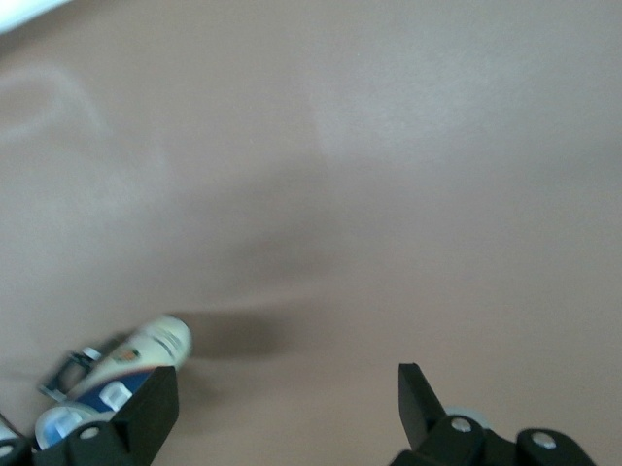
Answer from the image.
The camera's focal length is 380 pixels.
i need the depth for the can @ (x=148, y=346)
A rough figure will do.

about 0.48 m

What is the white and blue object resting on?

A plain, pale beige surface

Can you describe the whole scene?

A smooth, pale beige surface fills most of the view, with soft shadows and a bright patch in the top left corner. Black gripper fingers with silver screws reach in from the bottom edge. Near the left finger are a white and blue cylinder and a small dark object.

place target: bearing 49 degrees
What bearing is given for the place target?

49 degrees

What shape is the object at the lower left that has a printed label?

It is a cylinder with rounded edges at its end.

